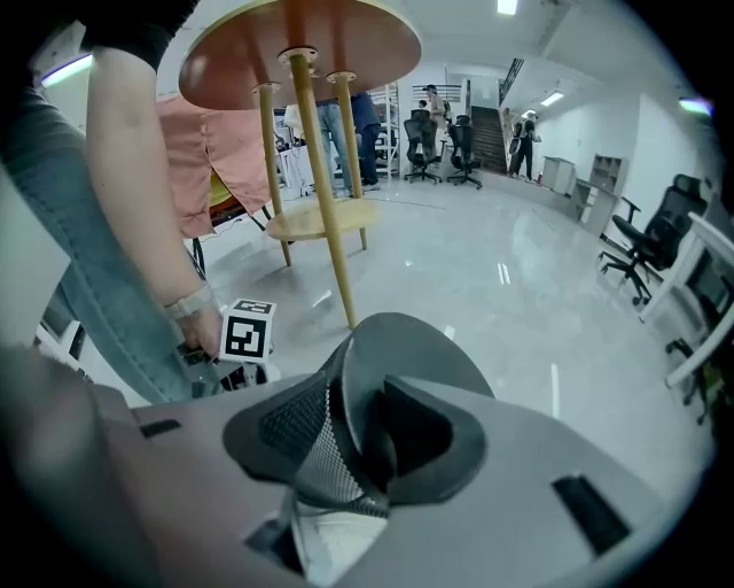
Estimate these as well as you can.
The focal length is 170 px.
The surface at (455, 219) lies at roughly one thousand one hundred forty-seven millimetres from the camera.
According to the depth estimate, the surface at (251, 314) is two hundred eight millimetres from the camera.
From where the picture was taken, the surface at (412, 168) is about two thousand six hundred seventy-eight millimetres away.
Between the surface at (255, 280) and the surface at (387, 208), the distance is one thousand one hundred seventy-eight millimetres.
